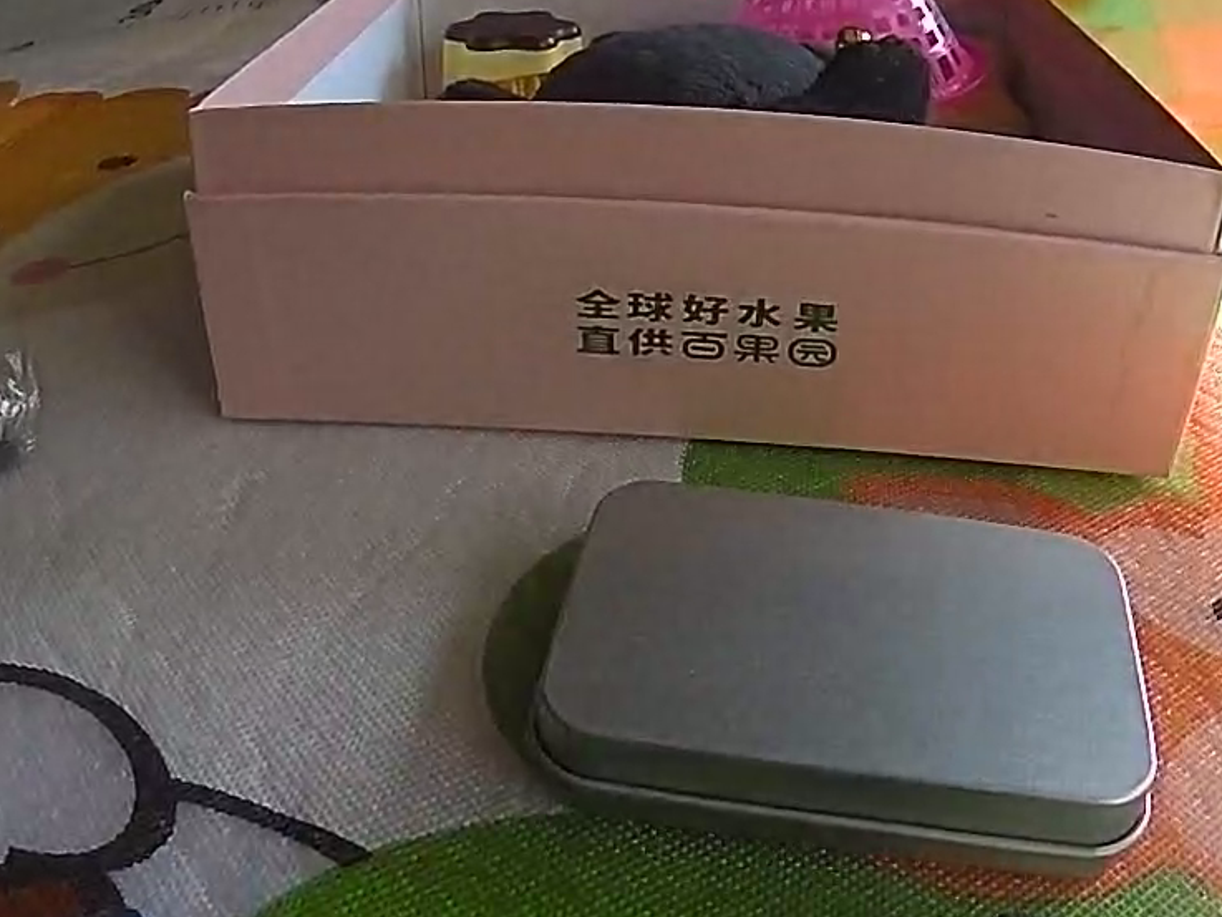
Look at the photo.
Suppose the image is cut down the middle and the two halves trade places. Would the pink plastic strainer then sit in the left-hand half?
yes
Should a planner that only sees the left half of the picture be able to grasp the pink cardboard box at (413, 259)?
yes
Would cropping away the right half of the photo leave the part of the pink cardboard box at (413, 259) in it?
yes
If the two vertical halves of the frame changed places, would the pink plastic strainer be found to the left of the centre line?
yes
